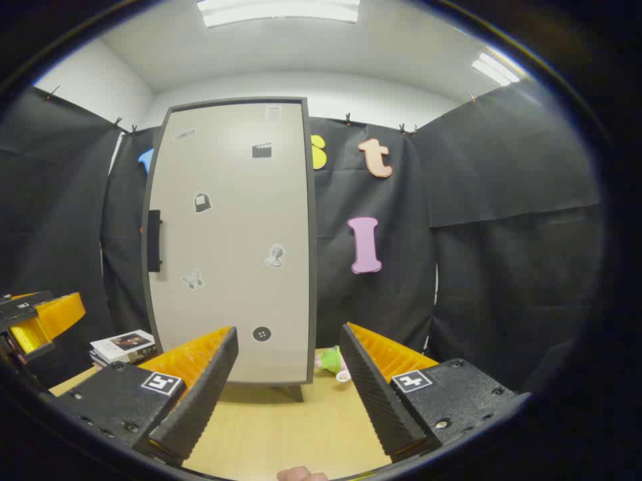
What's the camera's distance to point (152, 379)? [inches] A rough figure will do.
About 2 inches
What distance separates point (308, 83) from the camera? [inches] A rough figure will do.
About 47 inches
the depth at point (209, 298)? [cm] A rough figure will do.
About 40 centimeters
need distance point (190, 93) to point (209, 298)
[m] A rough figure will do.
About 1.71 meters
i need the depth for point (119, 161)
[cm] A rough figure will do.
About 78 centimeters
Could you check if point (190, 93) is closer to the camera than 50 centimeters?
No
